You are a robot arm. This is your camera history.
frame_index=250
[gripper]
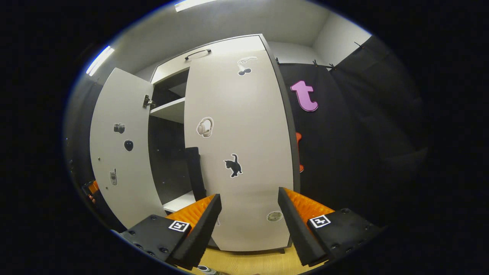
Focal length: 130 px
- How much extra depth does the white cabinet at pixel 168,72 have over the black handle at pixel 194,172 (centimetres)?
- about 11.8 cm
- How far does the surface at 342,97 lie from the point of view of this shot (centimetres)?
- about 67.7 cm
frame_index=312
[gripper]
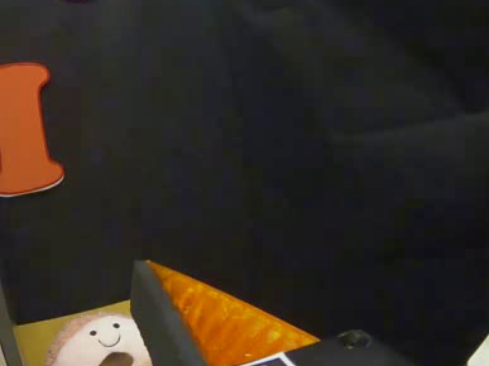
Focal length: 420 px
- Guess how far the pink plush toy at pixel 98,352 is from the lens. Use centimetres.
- about 60.7 cm
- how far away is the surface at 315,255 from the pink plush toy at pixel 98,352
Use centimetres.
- about 58.7 cm
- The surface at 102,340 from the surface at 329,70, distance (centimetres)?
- about 75.4 cm
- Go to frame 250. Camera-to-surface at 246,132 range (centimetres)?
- about 26.8 cm
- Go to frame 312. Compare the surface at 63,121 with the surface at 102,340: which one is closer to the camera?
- the surface at 102,340
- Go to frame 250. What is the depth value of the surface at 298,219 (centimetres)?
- about 7.3 cm
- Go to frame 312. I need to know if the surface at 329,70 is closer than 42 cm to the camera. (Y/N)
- N
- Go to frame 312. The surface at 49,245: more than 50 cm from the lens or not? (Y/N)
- Y
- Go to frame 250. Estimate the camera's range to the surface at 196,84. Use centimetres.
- about 29.6 cm
